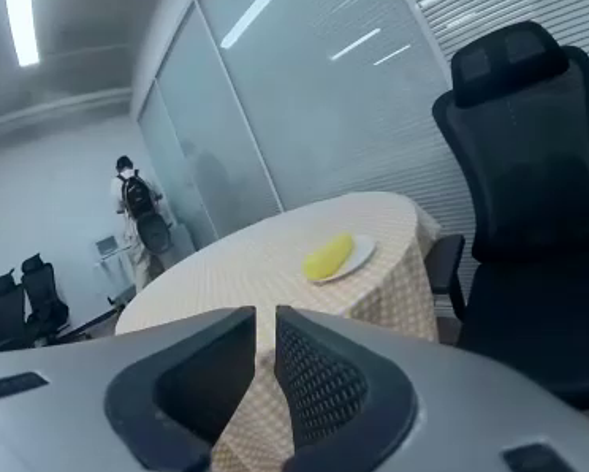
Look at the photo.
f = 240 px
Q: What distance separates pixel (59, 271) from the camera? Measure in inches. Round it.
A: Approximately 82 in.
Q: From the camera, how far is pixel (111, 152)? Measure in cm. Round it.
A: Somewhere near 245 cm.
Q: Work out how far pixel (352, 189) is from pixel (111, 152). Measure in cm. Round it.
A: Somewhere around 305 cm.
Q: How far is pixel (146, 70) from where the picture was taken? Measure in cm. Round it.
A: 186 cm from the camera.
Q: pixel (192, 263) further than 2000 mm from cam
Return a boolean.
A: False
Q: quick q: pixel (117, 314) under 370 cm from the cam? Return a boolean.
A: True
